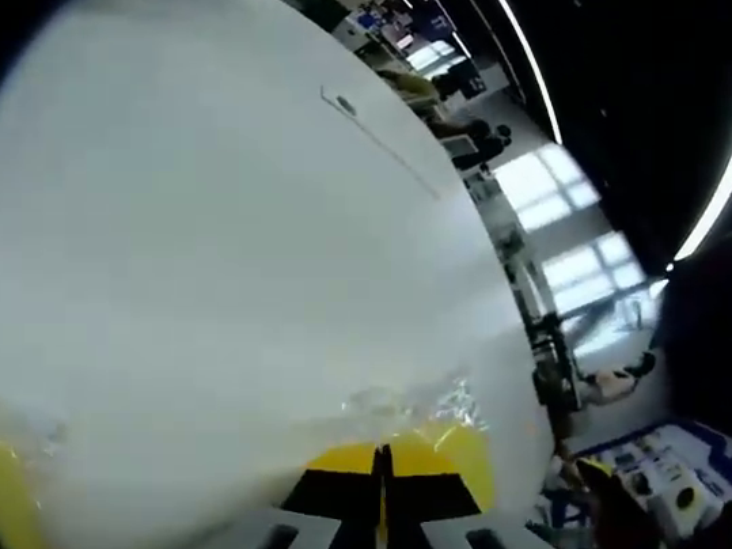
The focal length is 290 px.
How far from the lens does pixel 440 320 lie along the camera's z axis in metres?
0.280

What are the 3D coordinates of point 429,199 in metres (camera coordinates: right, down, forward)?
(0.105, -0.127, 0.462)

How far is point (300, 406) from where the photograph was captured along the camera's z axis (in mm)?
119

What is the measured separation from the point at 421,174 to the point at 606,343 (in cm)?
403.5

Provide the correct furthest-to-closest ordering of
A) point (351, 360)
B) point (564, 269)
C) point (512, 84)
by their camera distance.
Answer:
point (512, 84) → point (564, 269) → point (351, 360)

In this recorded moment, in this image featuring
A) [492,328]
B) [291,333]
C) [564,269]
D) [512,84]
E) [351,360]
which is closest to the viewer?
[291,333]

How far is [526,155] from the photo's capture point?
430.4 centimetres

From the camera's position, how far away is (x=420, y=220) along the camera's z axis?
366mm

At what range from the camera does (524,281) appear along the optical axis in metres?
1.876

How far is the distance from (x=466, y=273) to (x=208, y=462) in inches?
16.83

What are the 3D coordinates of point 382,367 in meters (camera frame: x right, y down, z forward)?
(0.010, 0.059, 0.177)

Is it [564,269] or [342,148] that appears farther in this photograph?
[564,269]

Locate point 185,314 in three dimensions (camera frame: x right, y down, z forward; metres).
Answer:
(-0.072, 0.014, 0.097)

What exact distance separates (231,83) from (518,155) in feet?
17.979

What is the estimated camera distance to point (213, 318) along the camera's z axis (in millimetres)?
107

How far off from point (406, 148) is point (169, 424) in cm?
54.4

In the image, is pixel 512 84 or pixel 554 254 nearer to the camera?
pixel 554 254

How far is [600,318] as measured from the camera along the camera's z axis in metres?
0.739

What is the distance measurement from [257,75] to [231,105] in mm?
82

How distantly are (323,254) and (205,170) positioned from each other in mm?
91

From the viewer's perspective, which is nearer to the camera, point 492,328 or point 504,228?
point 492,328

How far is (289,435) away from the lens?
0.107 m

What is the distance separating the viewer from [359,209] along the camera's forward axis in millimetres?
247
